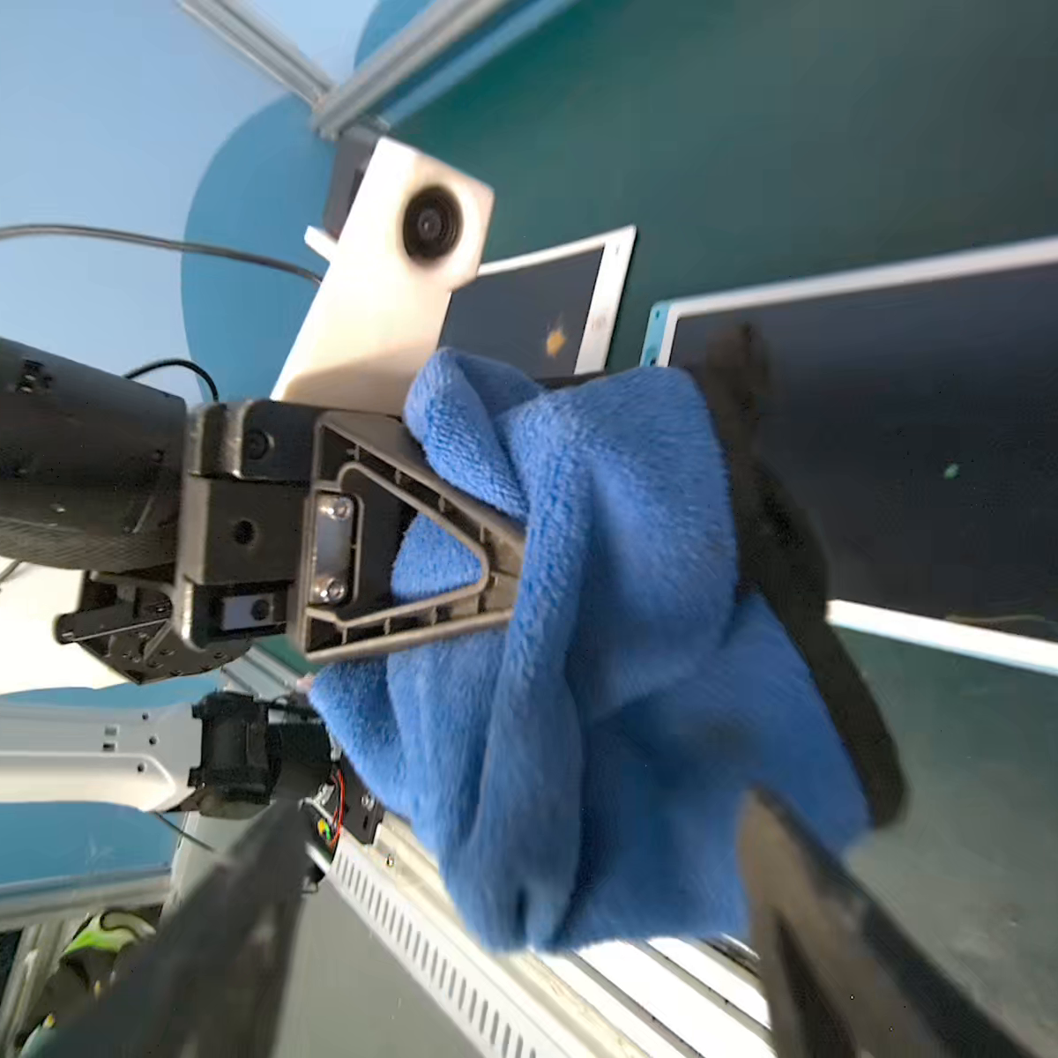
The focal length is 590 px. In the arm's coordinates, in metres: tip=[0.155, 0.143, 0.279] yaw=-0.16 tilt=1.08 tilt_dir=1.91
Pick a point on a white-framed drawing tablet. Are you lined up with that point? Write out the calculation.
White-framed drawing tablet: at (945, 442)
Where the gripper would land, going straight down: (634, 831)
Gap right in the image ≈ 0.061 m
Gap up in the image ≈ 0.158 m
Image right, in the arm's axes = (cos(yaw), sin(yaw)) = (cos(-0.16), sin(-0.16)) = (0.987, -0.159)
Image up, in the arm's axes = (-sin(yaw), cos(yaw)) = (0.159, 0.987)
Move = gap right × image right + gap up × image up = 0.061 × (0.987, -0.159) + 0.158 × (0.159, 0.987) = (0.085, 0.146) m
Target = tip + move = (0.155, 0.143) + (0.085, 0.146) = (0.240, 0.289) m
Length of the move = √(0.085² + 0.146²) = 0.169 m
Lined up (within 0.02 m)? 0.169 ≥ 0.02, so no
